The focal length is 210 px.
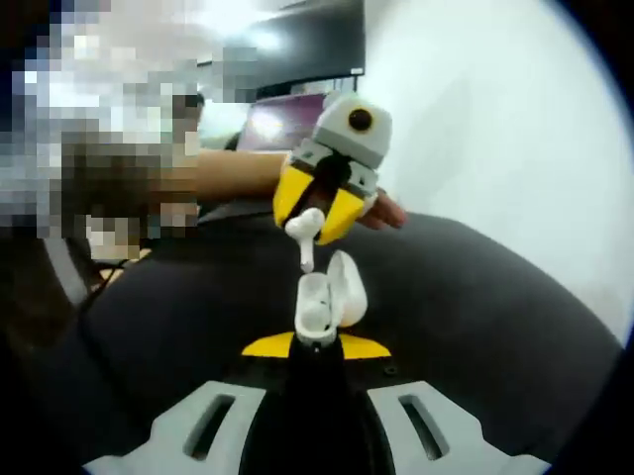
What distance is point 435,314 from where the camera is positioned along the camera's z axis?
0.491 ft

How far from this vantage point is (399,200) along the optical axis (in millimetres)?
1050

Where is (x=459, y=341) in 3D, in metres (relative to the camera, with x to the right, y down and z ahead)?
(0.106, 0.076, 0.116)

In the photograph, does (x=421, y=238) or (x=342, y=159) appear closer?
(x=342, y=159)

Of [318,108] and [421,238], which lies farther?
[318,108]

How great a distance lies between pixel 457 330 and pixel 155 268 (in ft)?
0.942

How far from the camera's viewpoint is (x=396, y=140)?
1059 millimetres

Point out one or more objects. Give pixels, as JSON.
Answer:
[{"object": "plain pale wall", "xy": [495, 109]}, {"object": "dark screen", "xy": [307, 40]}]

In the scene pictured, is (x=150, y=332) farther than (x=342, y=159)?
No

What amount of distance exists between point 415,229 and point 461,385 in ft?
1.218

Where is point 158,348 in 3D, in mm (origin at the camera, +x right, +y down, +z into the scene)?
(-97, 67, 88)

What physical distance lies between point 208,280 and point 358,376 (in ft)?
0.508

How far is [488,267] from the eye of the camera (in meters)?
0.246

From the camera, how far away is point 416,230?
0.406 meters

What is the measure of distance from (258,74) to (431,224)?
29.51 inches

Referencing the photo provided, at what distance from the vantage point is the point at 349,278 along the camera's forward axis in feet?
0.337

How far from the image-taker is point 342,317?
0.092 m

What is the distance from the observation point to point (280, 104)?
620 millimetres
